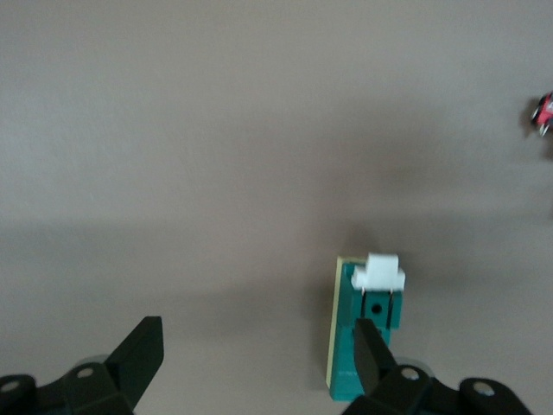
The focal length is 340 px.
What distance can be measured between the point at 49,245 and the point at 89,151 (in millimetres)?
85

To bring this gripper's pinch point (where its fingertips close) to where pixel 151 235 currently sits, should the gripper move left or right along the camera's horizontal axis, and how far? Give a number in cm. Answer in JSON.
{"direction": "left", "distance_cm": 9.8}

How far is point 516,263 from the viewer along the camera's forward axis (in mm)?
318

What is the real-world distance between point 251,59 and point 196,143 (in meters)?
0.085

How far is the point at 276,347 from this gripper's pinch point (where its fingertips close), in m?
0.152

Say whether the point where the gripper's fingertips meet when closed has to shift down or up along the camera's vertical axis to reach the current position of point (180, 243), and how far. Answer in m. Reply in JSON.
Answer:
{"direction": "up", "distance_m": 0.035}

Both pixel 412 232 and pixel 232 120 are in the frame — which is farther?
pixel 412 232

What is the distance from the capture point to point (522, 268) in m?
0.319

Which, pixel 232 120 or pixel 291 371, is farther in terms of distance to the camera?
pixel 291 371

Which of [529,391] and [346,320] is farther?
[529,391]

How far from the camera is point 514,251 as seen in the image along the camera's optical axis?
317mm

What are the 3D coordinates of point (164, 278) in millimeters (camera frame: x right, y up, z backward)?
(-99, -58, -289)

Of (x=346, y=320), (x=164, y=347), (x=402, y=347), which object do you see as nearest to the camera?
(x=346, y=320)

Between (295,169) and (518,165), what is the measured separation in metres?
0.209

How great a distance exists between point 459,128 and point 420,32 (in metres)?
0.091

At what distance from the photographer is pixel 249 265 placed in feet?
0.967

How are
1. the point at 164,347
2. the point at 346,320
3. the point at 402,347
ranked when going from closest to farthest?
the point at 346,320 < the point at 164,347 < the point at 402,347

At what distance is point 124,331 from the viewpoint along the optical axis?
28.9 cm

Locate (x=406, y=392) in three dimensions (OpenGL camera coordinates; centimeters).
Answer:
(3.8, -5.4, -9.8)

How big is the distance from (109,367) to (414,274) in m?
0.268

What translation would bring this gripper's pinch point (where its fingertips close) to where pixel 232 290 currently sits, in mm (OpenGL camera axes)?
(-31, -8, -131)

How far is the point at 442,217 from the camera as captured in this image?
0.307 m

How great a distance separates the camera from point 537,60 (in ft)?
0.990

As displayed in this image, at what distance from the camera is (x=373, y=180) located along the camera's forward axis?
298 mm

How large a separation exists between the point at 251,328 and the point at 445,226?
201 millimetres

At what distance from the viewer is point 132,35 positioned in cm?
27.0

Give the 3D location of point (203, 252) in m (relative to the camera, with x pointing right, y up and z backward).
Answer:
(-0.066, -0.036, -0.290)
